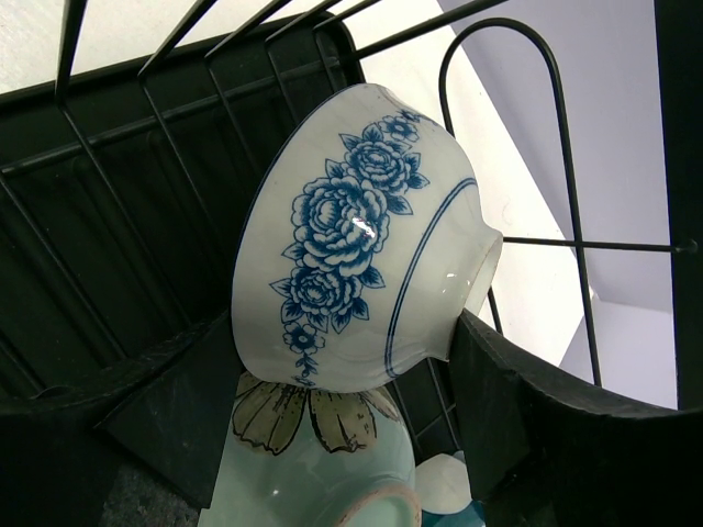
1. Which way is the blue-and-white floral bowl at 352,243 from the fingertips, left or right, and how far? I need it in mm. Answer in JSON. Count right as positive.
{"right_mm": 3}
2. Which way is the mint green bowl at 320,473 from the fingertips, left or right, and how far? I need it in mm. Answer in JSON. Count right as positive.
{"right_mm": -9}
3. Find the distance between the blue-and-white floral bowl at 352,243 and the camera. I need it in mm. Answer in JSON.
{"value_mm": 113}
